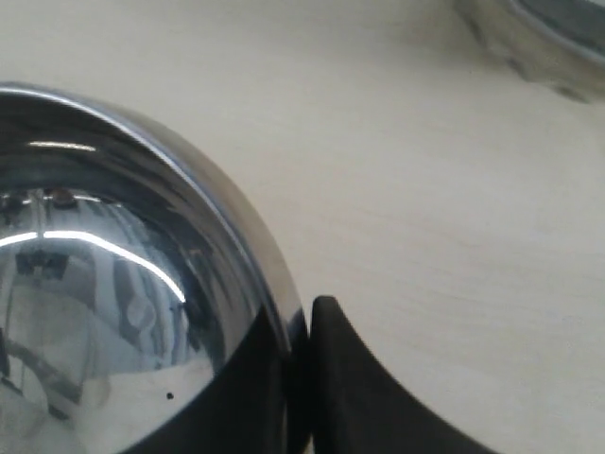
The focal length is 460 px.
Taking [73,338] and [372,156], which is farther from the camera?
[372,156]

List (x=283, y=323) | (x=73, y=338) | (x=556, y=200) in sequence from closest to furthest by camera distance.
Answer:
1. (x=283, y=323)
2. (x=73, y=338)
3. (x=556, y=200)

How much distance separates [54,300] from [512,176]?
158 mm

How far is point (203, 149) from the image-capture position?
0.182 meters

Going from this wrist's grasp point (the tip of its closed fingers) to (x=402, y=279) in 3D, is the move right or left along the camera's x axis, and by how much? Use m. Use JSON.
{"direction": "right", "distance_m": 0.037}

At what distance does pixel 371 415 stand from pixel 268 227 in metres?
0.113

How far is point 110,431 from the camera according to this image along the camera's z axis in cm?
13.6

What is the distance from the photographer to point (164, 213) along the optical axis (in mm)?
145

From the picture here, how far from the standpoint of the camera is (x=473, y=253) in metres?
0.168

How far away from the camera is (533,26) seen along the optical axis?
6.86 inches

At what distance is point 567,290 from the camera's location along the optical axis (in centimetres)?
16.3

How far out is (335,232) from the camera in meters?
0.174

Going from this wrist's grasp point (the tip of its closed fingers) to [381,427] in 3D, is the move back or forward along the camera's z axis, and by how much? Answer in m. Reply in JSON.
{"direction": "back", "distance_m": 0.056}

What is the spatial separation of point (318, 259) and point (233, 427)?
0.111 meters

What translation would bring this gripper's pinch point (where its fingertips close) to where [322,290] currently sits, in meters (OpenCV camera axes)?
(0.008, -0.002, 0.052)

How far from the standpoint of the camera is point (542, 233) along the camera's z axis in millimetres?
166

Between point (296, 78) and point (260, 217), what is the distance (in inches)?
2.19

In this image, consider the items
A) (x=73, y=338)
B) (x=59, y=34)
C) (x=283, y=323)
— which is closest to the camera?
(x=283, y=323)

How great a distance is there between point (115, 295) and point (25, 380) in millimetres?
35

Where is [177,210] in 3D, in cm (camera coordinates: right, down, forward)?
(-3.8, 0.0, 14.4)

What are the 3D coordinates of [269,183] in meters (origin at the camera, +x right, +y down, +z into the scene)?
(-0.012, -0.010, 0.178)

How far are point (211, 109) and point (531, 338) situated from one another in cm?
14.4

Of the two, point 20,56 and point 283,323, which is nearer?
point 283,323

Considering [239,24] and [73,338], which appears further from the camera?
[239,24]

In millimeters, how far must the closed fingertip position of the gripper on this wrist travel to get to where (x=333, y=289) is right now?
53

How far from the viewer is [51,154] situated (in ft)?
0.472

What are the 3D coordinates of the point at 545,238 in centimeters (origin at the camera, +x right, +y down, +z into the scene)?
(8.6, 1.0, 16.6)
